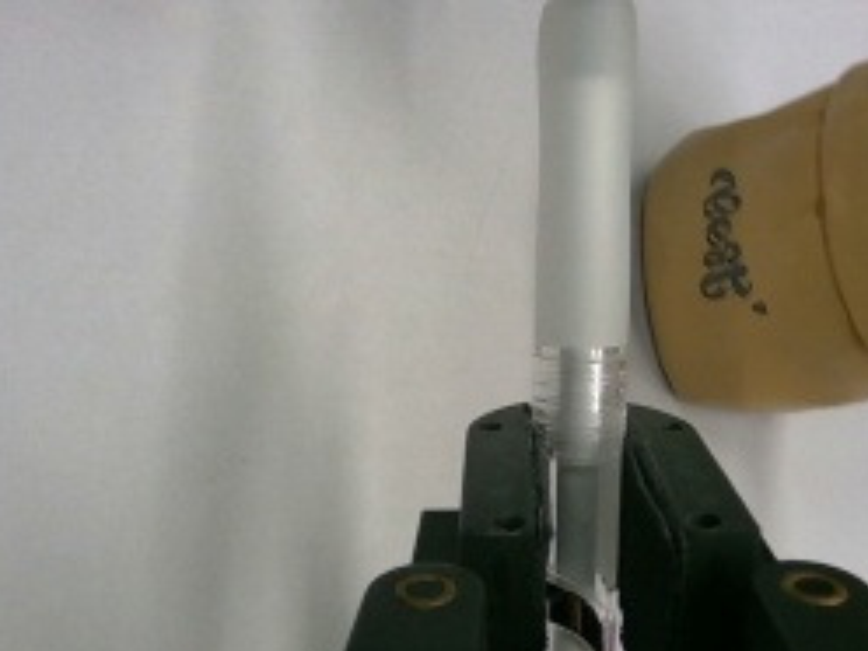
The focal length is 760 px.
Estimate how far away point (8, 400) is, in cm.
12.6
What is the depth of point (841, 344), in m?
0.167
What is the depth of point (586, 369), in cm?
8.7
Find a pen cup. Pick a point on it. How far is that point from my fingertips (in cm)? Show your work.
Where the fingertips would meet: at (569, 463), depth ≈ 11.2 cm
Pen cup: at (803, 320), depth ≈ 17.0 cm
Forward = object depth - fingertip depth = 17.0 - 11.2 = 5.8 cm
Right of the fingertips ≈ 5.7 cm
Down from the fingertips ≈ -2.9 cm
Straight-line distance = √(forward² + right² + down²) = √(5.8² + 5.7² + (-2.9)²) = 8.6 cm
